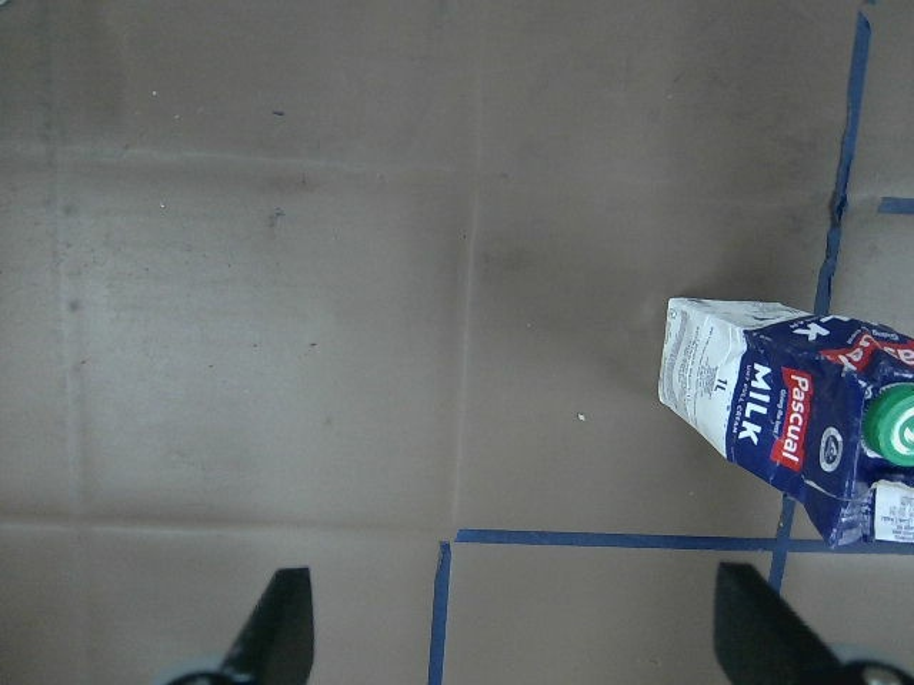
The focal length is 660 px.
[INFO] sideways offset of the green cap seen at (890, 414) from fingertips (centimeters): right: 15.0
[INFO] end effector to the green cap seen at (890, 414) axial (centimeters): 9.3
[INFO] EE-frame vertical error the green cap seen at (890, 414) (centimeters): up: 2.2
